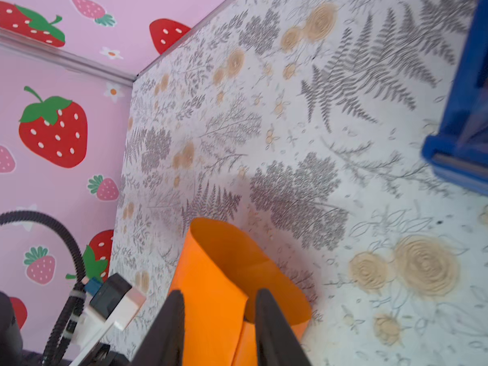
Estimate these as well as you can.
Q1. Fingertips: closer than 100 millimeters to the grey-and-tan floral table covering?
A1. No.

